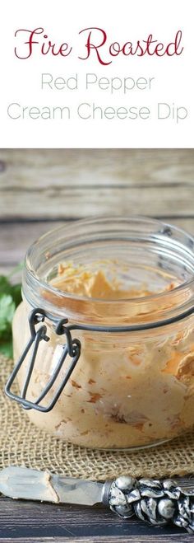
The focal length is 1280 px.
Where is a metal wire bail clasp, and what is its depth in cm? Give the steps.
Position in the image: (34, 344)
Edge pixels: (30, 409), (61, 319)
Apparent size = sqrt((61 - 30)**2 + (409 - 319)**2) = 95 px
Real size ~ 5.0 cm
Depth = focal length * real size / apparent size = 1280 * 5.0 / 95 = 67.4 cm
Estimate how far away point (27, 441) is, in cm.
72.2
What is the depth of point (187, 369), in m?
0.690
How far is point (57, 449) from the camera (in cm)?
71.6
